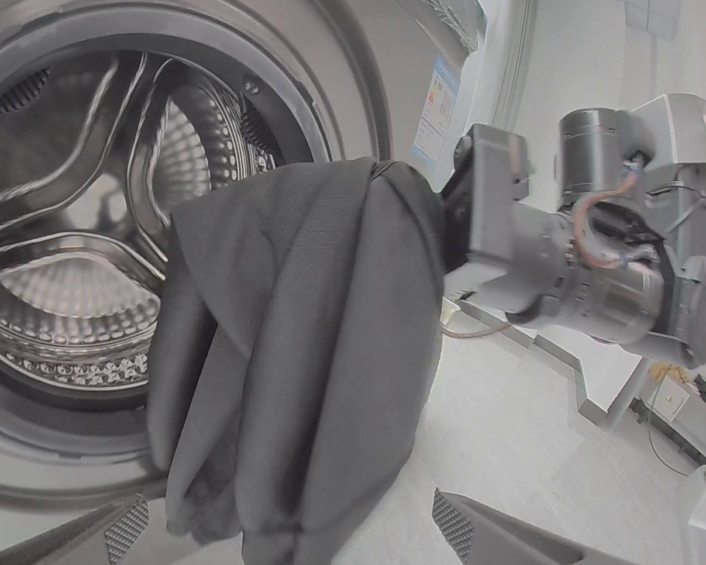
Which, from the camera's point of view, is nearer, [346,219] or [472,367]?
[346,219]

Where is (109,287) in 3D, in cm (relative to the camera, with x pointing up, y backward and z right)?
(0.8, -37.3, -36.7)

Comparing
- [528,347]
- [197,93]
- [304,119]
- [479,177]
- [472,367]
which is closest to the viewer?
[479,177]

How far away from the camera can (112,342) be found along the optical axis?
384mm

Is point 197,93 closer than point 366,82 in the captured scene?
No

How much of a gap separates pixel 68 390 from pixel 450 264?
12.18 inches

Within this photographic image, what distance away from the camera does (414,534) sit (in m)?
0.494

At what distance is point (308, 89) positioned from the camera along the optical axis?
0.207 m

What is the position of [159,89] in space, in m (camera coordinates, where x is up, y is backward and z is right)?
(0.291, -0.349, -0.251)

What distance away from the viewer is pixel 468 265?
112 millimetres

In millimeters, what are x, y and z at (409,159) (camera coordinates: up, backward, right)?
(127, -317, 61)

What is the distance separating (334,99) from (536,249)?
0.183 m

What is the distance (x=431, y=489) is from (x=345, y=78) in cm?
79.7

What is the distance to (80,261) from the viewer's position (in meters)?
0.324

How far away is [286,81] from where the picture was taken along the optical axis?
0.610 feet

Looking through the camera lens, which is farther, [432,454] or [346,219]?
[432,454]

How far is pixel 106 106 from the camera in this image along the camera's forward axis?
293 millimetres

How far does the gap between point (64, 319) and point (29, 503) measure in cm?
30.8

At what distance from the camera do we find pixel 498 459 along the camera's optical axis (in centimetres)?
83.7

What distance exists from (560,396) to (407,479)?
145.6 cm

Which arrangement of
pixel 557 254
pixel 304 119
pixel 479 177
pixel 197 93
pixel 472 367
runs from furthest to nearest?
pixel 472 367 > pixel 197 93 > pixel 304 119 > pixel 557 254 > pixel 479 177

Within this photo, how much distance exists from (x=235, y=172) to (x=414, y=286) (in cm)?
46.8

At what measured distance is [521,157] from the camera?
0.518 ft
